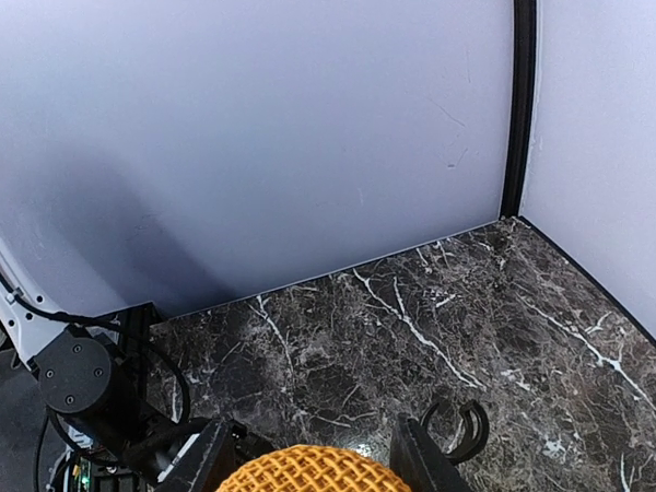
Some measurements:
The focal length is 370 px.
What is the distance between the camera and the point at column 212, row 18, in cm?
About 40.1 centimeters.
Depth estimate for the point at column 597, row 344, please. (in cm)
About 42.1 centimeters.
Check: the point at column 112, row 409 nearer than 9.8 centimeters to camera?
No.
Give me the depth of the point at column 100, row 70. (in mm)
About 388 millimeters.
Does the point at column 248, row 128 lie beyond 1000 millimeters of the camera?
No.
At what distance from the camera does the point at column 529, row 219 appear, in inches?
About 27.0 inches.
